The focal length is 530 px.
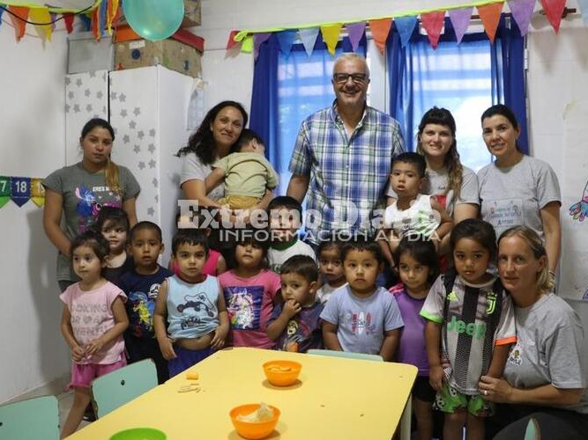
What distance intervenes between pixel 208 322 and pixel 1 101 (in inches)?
70.9

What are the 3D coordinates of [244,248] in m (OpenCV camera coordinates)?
(-0.23, 0.14, 2.54)

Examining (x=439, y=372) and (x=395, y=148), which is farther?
(x=395, y=148)

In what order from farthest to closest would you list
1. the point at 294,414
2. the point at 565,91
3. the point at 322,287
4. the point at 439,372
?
the point at 565,91 → the point at 322,287 → the point at 439,372 → the point at 294,414

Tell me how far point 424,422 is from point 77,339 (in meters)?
1.64

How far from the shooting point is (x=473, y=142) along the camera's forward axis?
3152 millimetres

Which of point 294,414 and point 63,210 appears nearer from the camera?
point 294,414

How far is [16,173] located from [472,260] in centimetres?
262

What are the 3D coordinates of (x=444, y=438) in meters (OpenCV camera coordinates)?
(0.61, 0.88, 2.12)

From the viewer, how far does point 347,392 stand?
1.54m

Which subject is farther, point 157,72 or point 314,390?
point 157,72

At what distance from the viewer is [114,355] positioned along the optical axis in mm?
2525

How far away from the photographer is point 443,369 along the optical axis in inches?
81.8

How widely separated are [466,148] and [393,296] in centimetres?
128

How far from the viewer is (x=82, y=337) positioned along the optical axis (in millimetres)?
2538

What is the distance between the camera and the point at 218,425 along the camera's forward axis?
132 centimetres

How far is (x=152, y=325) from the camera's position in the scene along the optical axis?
2603 mm

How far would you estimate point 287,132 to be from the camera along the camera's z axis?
11.4ft

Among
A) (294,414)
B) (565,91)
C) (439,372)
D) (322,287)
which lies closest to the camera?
(294,414)

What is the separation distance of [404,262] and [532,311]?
583 mm

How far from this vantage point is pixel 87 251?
2.53 metres

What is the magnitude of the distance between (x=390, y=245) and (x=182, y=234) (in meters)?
1.00

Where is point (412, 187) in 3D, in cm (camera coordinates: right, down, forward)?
(54, -15, 242)
